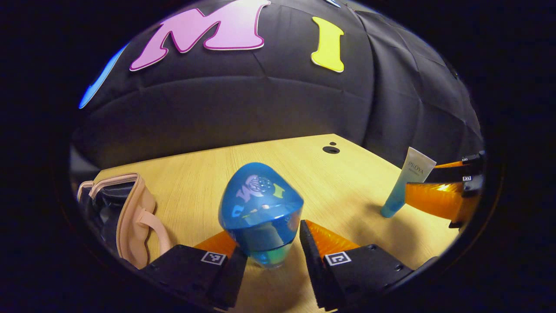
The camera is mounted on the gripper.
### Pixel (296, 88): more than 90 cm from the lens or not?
nope

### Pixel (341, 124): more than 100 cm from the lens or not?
nope

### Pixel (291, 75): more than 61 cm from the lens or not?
nope

